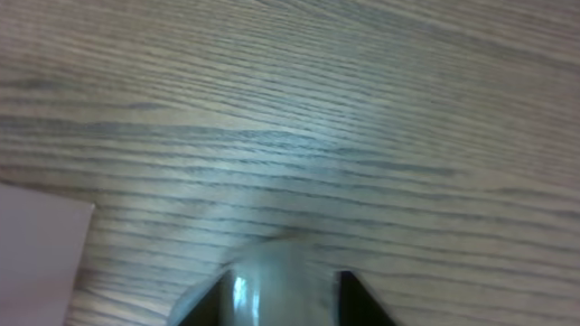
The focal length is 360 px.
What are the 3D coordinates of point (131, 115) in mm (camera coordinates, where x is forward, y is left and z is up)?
(229, 101, 30)

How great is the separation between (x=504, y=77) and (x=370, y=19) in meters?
0.095

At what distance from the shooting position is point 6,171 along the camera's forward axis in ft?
0.736

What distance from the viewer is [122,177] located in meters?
0.226

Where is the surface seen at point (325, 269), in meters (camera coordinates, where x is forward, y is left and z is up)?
(0.223, -0.022, -0.065)

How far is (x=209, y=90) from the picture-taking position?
9.10 inches

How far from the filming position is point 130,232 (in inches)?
8.79

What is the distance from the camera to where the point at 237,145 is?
0.228 meters

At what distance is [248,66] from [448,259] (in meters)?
0.174

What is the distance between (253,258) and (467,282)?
0.132 meters

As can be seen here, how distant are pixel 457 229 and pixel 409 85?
0.311 ft

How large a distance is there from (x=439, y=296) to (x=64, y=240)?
23.2 cm

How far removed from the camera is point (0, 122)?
22.7cm

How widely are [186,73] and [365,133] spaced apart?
0.397 ft

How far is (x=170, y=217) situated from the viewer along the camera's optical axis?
22.4 centimetres

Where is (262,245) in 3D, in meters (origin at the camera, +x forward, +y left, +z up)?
(0.224, 0.017, -0.051)

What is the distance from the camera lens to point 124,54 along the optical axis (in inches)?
9.15

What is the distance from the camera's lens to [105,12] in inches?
9.23
